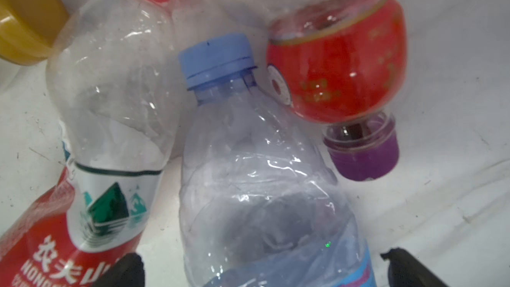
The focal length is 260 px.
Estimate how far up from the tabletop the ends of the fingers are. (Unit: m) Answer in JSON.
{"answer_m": 0.059}
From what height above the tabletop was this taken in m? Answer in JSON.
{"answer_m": 0.139}
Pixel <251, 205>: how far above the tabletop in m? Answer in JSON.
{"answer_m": 0.041}
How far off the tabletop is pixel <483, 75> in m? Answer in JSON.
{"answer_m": 0.000}
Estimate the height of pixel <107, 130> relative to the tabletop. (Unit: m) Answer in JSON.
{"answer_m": 0.048}
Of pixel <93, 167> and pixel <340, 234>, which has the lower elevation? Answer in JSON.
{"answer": "pixel <340, 234>"}
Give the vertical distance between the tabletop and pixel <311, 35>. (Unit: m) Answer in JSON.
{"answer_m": 0.045}
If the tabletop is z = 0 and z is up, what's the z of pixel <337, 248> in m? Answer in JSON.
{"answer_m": 0.038}
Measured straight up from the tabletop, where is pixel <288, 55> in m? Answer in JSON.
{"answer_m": 0.042}
